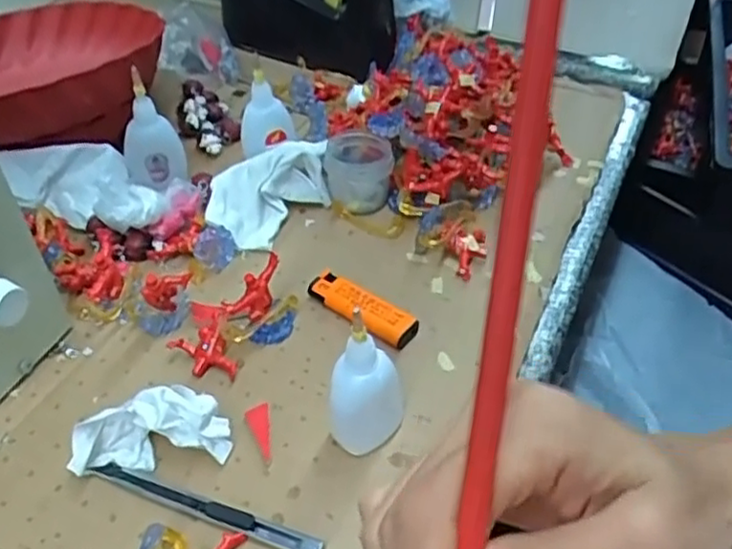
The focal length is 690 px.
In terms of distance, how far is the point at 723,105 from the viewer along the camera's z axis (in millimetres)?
850

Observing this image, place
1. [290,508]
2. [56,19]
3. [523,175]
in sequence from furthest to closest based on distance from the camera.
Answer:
[56,19] → [290,508] → [523,175]

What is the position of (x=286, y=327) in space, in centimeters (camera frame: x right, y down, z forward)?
(-5.4, 3.6, 46.6)

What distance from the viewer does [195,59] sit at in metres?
0.737

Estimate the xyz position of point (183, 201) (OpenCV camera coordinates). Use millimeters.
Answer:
(-142, -57, 534)

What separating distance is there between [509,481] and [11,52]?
2.378ft

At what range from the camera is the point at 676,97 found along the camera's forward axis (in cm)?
101.5

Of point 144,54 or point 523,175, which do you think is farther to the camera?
point 144,54

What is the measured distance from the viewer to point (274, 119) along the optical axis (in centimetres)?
57.5

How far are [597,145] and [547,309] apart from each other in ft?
1.162

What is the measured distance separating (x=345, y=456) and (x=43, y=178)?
33.7 cm

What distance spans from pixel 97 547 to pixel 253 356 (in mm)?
143

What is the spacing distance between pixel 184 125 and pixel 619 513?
1.840ft

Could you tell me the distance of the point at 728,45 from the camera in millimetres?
971

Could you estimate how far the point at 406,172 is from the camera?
0.543 m

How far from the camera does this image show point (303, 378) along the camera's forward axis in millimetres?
438

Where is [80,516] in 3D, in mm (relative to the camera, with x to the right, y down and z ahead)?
(-155, 132, 375)

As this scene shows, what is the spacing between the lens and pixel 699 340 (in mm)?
780

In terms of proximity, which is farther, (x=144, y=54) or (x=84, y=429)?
(x=144, y=54)

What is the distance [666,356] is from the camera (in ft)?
2.491

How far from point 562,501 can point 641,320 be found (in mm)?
675

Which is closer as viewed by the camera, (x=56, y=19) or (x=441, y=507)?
(x=441, y=507)

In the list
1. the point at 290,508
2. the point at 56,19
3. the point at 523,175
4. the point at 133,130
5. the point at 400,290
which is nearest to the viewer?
the point at 523,175
